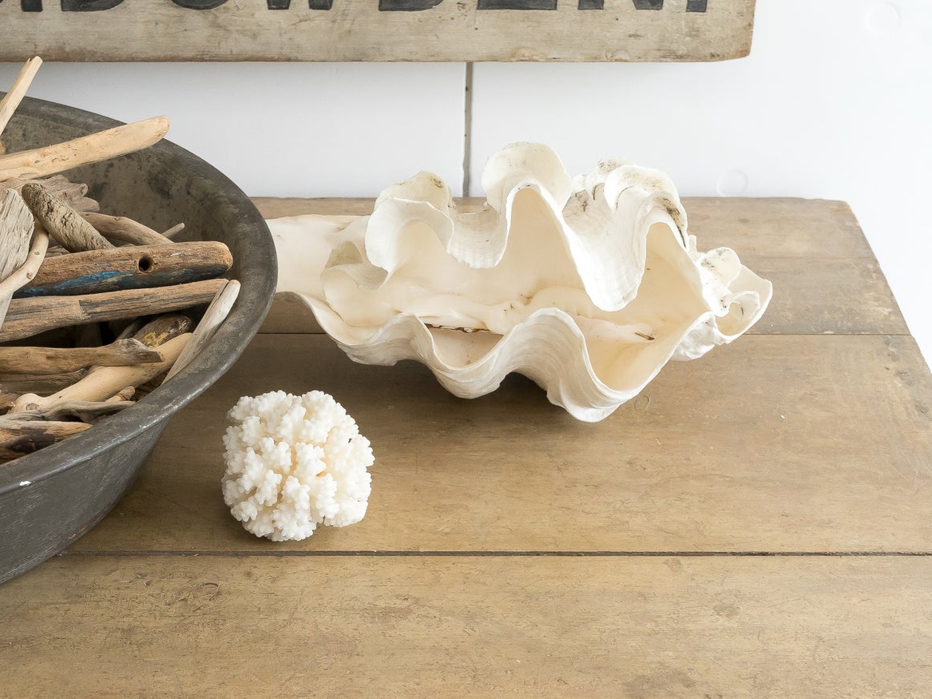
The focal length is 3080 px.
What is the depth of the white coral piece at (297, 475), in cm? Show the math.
Endpoints: (223, 457), (374, 457)
True size ≈ 7.1 cm
Size in pixels = 374 − 223 = 151 px
Depth = focal length × true size ÷ size in pixels = 3080 × 7.1 ÷ 151 = 144.8 cm
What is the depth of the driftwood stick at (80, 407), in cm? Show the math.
Endpoints: (37, 417), (134, 399)
True size ≈ 4.4 cm
Size in pixels = √((134 − 37)² + (417 − 399)²) = 99 px
Depth = focal length × true size ÷ size in pixels = 3080 × 4.4 ÷ 99 = 136.9 cm
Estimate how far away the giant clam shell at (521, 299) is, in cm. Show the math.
Endpoints: (269, 220), (761, 315)
True size ≈ 24.6 cm
Size in pixels = √((761 − 269)² + (315 − 220)²) = 501 px
Depth = focal length × true size ÷ size in pixels = 3080 × 24.6 ÷ 501 = 151.2 cm
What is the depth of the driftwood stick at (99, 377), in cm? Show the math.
Endpoints: (13, 412), (190, 341)
True size ≈ 8.8 cm
Size in pixels = √((190 − 13)² + (412 − 341)²) = 191 px
Depth = focal length × true size ÷ size in pixels = 3080 × 8.8 ÷ 191 = 141.9 cm
